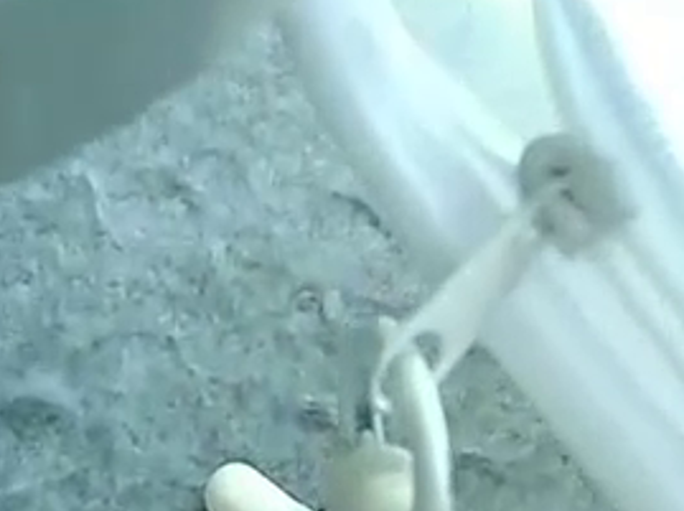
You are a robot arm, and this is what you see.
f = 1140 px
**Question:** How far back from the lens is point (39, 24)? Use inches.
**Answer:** Roughly 2.6 in.

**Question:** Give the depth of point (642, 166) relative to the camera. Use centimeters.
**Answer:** 10.6 cm or so.

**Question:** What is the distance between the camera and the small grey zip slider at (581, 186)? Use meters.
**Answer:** I'd estimate 0.107 m.

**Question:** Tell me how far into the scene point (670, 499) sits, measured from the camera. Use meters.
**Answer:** About 0.108 m from the camera.

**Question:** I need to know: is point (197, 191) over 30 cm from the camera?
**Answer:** No.

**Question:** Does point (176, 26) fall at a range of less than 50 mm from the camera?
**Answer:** No.

